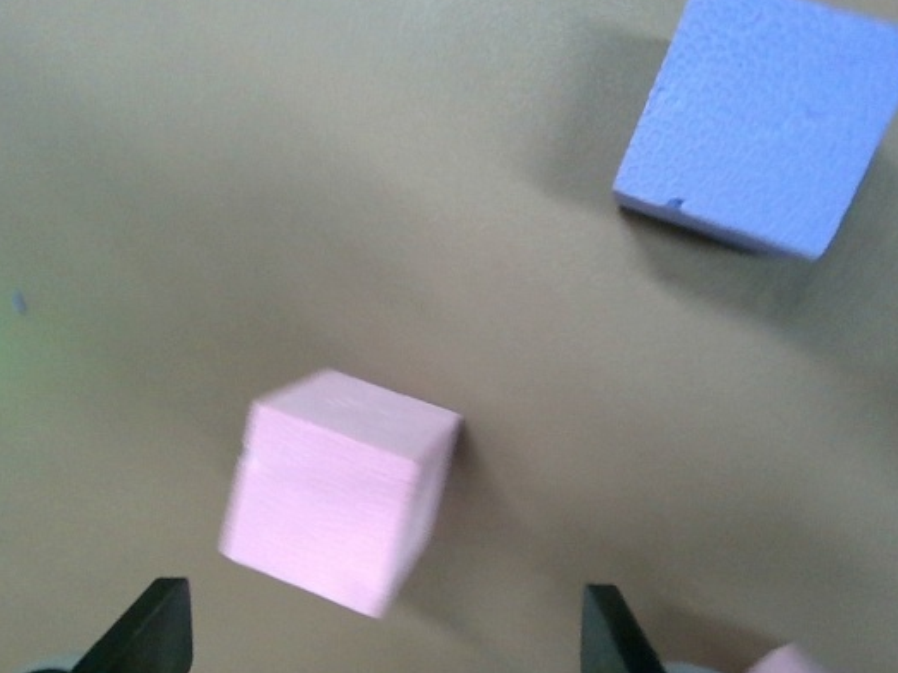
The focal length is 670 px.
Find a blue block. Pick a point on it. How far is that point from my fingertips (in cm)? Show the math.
Where the fingertips would meet: pixel (387, 617), depth ~ 16.4 cm
Blue block: pixel (780, 88), depth ~ 17.3 cm
Forward = object depth - fingertip depth = 17.3 - 16.4 = 0.9 cm
Right of the fingertips ~ 10.2 cm
Down from the fingertips ~ -13.5 cm
Total distance = sqrt(forward**2 + right**2 + down**2) = sqrt(0.9**2 + 10.2**2 + (-13.5)**2) = 16.9 cm
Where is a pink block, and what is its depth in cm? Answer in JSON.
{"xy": [342, 469], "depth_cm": 21.7}
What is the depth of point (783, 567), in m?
0.248
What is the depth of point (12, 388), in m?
0.323
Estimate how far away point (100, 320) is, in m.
0.304
